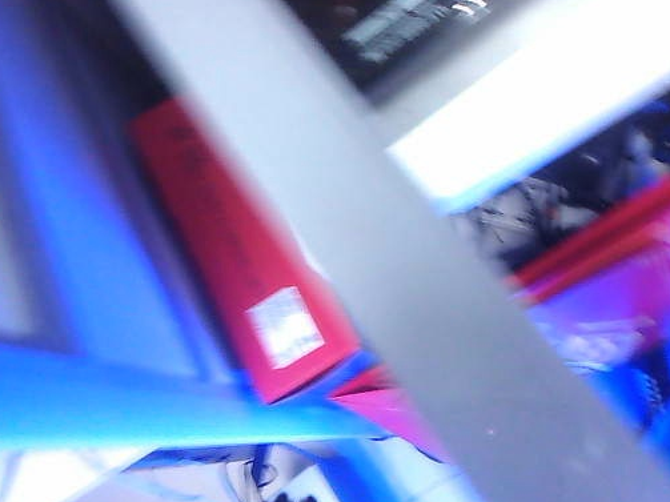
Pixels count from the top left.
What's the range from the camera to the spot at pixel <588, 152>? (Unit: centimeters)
69.2 centimeters or so.
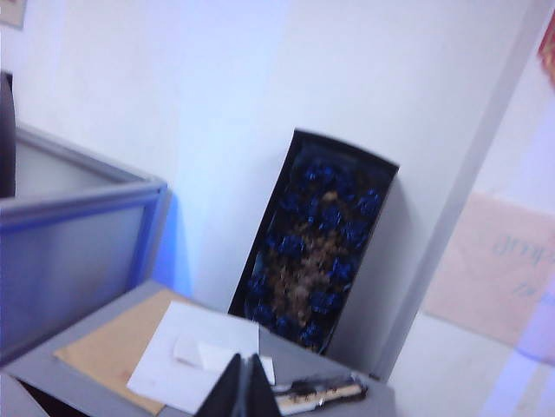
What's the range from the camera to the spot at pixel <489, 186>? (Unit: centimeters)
60.5 centimeters or so.
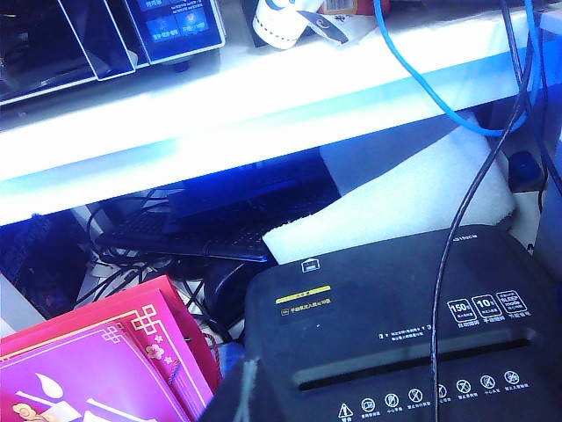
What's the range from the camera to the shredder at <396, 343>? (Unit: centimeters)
39.7 centimeters or so.
